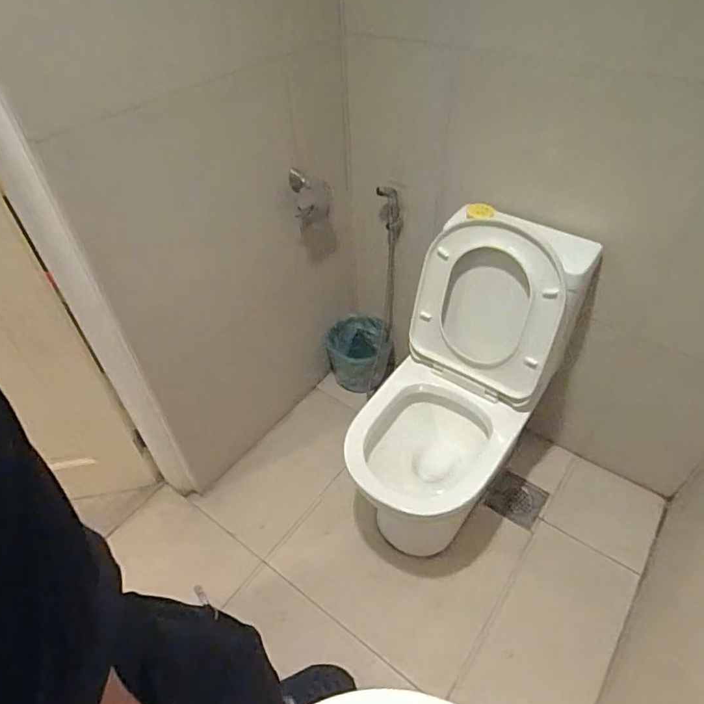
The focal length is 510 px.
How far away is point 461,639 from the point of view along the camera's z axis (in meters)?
1.359

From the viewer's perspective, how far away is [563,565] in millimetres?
1492

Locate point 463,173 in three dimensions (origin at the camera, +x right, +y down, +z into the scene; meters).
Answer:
(0.332, -0.530, 1.510)

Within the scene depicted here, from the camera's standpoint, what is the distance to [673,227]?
1.253 meters

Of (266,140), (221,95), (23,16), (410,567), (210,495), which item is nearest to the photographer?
(23,16)

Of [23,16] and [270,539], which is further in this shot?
[270,539]

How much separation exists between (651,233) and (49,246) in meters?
1.451

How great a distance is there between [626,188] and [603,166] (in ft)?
0.264

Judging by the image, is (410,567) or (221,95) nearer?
(221,95)

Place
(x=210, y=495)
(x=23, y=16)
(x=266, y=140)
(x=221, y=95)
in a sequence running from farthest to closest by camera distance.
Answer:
(x=210, y=495), (x=266, y=140), (x=221, y=95), (x=23, y=16)

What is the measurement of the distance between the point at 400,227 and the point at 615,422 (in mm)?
918

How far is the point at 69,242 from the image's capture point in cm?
114.3

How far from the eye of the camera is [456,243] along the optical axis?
49.73 inches

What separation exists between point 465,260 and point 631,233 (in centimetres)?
46.2

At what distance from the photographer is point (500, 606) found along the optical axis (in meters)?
1.425

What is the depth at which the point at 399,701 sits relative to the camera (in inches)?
21.84

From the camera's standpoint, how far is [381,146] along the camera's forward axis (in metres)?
1.510

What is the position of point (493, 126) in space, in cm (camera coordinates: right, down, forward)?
(38.3, -61.1, 137.4)

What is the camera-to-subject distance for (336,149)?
1.483m

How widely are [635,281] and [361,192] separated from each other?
2.694 ft

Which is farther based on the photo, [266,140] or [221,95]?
[266,140]

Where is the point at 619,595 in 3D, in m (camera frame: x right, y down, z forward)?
(0.742, 0.675, 1.405)

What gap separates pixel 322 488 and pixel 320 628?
453 millimetres
